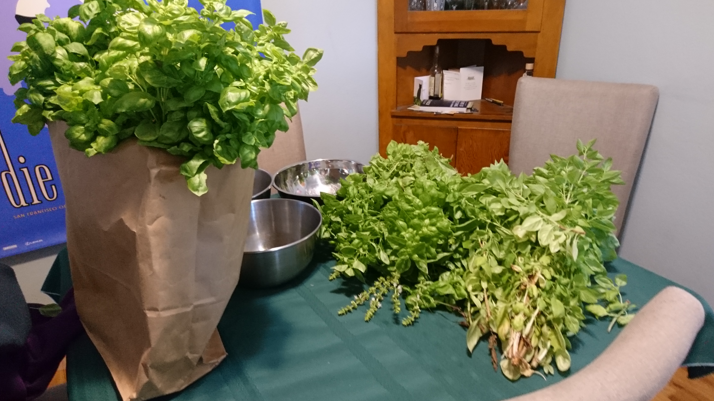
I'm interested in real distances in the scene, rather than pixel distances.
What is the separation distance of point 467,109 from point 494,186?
3.85 feet

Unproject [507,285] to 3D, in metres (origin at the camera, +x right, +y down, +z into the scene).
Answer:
(0.23, 0.13, 0.66)

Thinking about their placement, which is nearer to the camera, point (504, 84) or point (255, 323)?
point (255, 323)

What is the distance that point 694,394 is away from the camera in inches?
53.3

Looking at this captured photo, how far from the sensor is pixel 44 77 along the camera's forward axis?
55 cm

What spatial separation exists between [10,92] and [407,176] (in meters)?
1.25

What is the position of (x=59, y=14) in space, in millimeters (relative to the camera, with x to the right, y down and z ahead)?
(-919, -575, 1344)

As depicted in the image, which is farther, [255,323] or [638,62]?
[638,62]

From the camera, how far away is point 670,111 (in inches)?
54.4

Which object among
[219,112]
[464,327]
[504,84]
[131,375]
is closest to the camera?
[219,112]

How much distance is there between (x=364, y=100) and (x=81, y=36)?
161 centimetres

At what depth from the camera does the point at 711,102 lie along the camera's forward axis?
1280mm

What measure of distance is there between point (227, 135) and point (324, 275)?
0.43 metres

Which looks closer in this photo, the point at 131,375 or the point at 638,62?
the point at 131,375

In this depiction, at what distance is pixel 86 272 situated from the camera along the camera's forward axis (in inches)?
25.2

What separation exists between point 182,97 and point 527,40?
1568 millimetres

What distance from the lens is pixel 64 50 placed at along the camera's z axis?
523 millimetres

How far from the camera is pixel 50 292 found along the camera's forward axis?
3.18 feet

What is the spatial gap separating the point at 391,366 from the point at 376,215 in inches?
11.1

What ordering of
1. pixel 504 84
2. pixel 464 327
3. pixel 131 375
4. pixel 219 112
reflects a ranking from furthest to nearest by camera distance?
pixel 504 84
pixel 464 327
pixel 131 375
pixel 219 112

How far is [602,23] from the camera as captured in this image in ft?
5.04

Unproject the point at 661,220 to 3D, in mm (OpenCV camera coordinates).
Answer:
(1036, 69, 1458)

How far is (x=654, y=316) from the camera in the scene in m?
0.46
